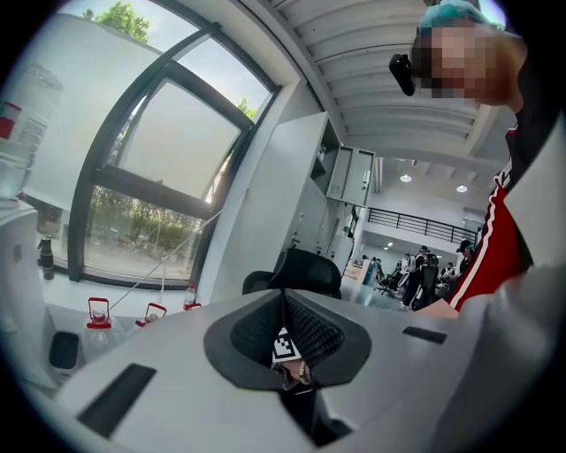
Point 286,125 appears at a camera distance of 0.831 m.
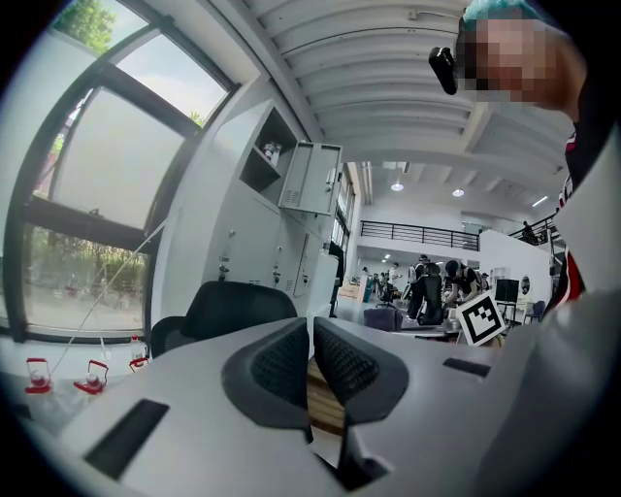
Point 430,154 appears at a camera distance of 1.353 m.
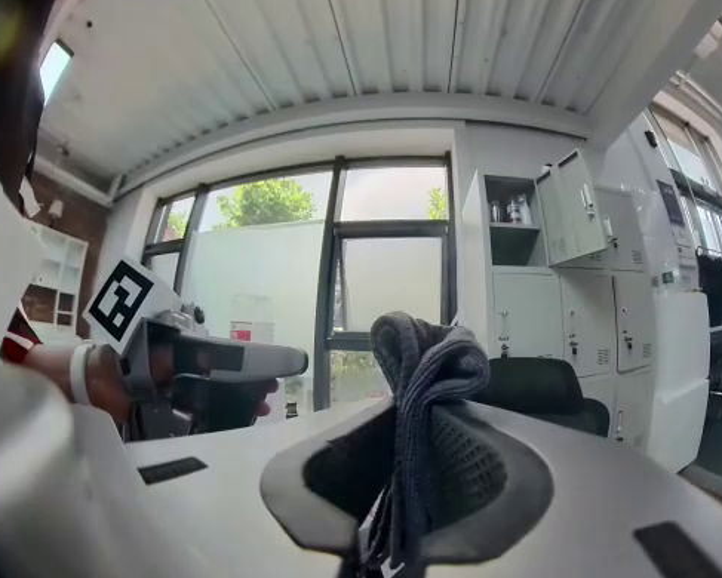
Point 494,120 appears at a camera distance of 1.333 m.
